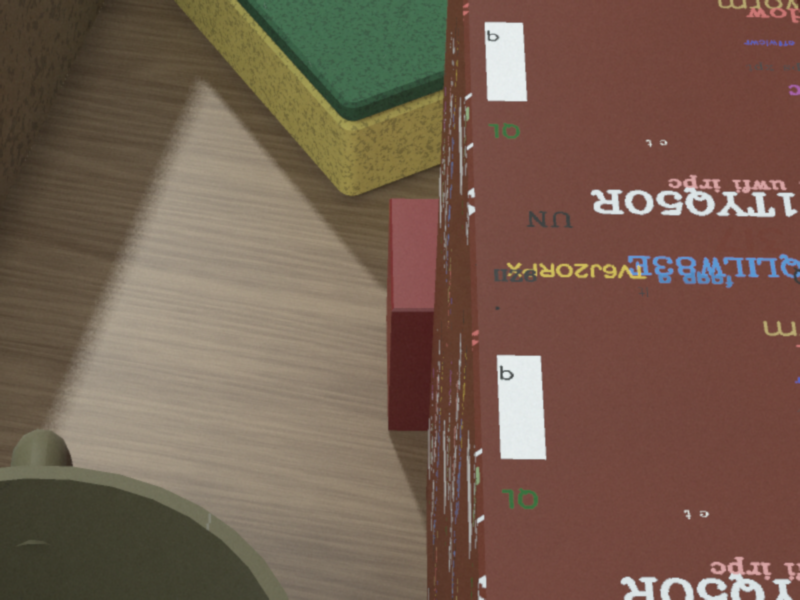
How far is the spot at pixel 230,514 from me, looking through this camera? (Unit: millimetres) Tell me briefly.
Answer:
581 mm or so.
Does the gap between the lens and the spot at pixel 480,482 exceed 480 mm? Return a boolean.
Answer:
False
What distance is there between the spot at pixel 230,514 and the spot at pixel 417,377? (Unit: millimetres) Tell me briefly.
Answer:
~51 mm
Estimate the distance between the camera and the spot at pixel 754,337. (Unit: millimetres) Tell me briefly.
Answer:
It's roughly 363 mm from the lens.
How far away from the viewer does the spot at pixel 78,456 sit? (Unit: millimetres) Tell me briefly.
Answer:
592 mm.
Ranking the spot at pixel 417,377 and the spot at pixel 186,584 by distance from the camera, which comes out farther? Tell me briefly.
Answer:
It's the spot at pixel 417,377.
